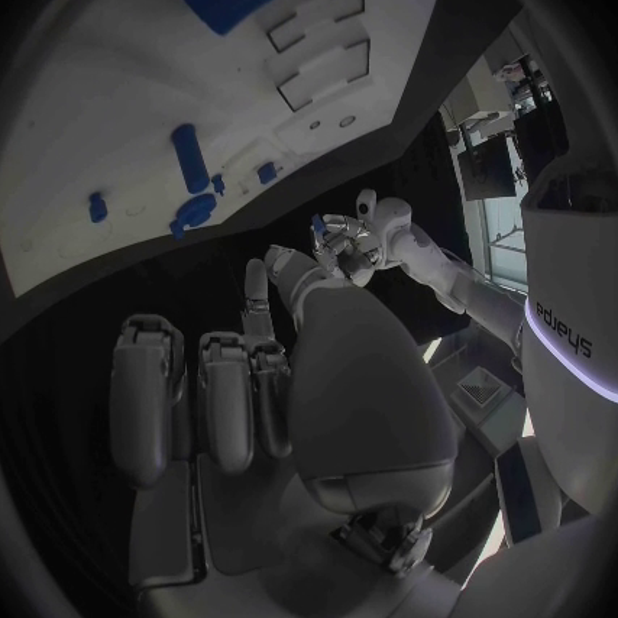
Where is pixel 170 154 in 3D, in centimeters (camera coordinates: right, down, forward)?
(-10.1, -9.3, 10.4)

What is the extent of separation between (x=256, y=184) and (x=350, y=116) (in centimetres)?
17.3

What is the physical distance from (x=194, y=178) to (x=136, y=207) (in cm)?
10.7

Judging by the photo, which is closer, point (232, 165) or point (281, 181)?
point (232, 165)

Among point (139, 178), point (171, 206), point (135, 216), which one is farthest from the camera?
point (171, 206)

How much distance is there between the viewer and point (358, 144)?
0.32 meters

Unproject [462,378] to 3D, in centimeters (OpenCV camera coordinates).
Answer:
(213.4, 74.6, 216.7)

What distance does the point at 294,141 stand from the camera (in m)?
0.21

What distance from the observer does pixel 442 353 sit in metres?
2.46

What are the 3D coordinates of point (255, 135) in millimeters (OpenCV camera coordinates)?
(-53, -144, 166)

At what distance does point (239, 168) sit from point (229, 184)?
0.117 ft

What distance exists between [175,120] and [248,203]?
0.31m

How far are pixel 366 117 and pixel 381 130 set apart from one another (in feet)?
0.34

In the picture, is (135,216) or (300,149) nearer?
(135,216)

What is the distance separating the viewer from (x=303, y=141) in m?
0.22

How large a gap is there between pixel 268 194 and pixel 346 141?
189 millimetres

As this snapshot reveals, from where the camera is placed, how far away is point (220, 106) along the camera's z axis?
3.87 inches

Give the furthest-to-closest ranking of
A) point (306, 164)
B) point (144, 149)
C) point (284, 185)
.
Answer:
1. point (284, 185)
2. point (306, 164)
3. point (144, 149)

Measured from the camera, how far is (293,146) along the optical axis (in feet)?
0.75

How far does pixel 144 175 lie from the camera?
104 millimetres

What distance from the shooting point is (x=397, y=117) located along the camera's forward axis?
250mm

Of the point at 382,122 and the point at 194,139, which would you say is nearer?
the point at 194,139

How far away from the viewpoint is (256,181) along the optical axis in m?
0.28
